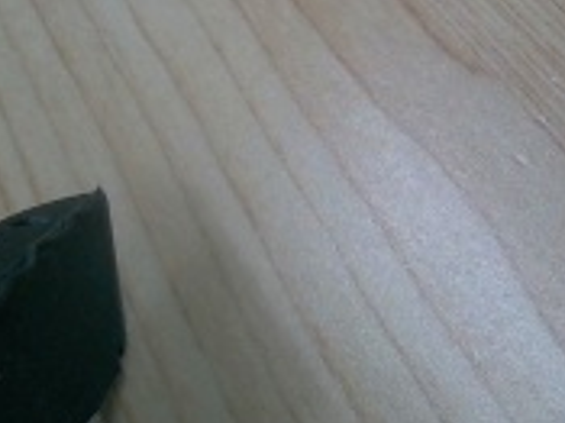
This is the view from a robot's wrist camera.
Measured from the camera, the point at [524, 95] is 0.106 m away.
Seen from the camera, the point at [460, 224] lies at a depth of 0.099 m.
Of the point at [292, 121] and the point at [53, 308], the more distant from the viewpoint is the point at [292, 121].
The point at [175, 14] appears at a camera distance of 0.123 m.
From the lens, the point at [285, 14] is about 0.119 m away.
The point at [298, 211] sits 0.104 m from the camera.
